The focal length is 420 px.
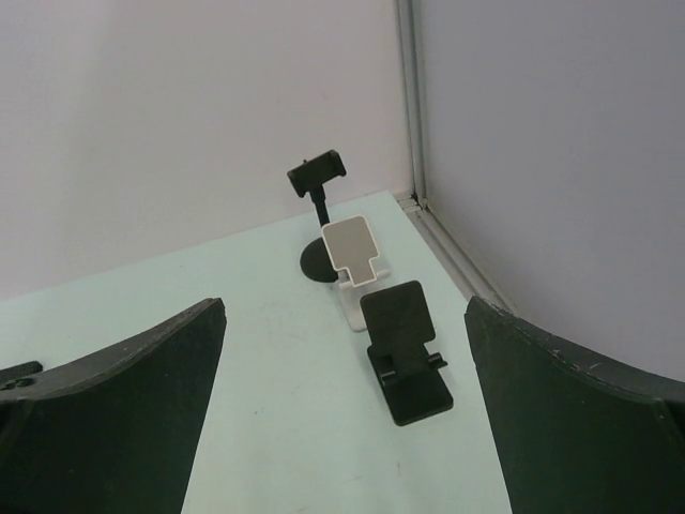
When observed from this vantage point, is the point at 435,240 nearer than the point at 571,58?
No

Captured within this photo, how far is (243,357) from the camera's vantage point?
1.860ft

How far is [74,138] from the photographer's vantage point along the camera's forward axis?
64.6 centimetres

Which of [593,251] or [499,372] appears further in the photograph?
[593,251]

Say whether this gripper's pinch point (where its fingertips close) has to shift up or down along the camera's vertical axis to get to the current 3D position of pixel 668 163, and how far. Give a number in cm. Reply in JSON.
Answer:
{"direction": "up", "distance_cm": 9.0}

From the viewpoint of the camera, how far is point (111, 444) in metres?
0.08

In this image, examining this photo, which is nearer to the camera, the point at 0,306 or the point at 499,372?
the point at 499,372

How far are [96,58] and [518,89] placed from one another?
0.57 m

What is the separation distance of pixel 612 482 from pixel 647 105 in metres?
0.34

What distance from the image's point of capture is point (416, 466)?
16.49 inches

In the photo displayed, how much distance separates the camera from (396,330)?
17.34 inches

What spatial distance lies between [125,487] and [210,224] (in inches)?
29.30

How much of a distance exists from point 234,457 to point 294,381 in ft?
0.36

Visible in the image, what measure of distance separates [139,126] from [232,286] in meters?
0.29

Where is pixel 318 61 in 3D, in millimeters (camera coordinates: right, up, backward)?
(-47, 320, -670)

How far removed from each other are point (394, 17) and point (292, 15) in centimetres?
16.2

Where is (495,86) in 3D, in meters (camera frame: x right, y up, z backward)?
(0.179, 0.211, -0.503)

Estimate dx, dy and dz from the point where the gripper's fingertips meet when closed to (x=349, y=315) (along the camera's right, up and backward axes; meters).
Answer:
(0.004, -0.060, -0.438)

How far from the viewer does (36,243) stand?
0.73 meters

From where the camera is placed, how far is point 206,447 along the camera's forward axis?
474 millimetres

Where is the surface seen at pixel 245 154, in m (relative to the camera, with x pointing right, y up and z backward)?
(-0.177, 0.184, -0.729)

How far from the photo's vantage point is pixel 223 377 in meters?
0.55

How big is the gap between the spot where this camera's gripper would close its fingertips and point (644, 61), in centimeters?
32.1

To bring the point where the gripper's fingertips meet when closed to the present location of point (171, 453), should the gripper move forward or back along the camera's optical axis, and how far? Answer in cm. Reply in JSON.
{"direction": "back", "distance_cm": 4.4}

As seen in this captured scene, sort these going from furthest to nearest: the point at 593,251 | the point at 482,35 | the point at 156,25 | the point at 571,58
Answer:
the point at 156,25 > the point at 482,35 > the point at 593,251 > the point at 571,58

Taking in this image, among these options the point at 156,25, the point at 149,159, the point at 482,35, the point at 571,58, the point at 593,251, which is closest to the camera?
the point at 571,58

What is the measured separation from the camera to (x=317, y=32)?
646 millimetres
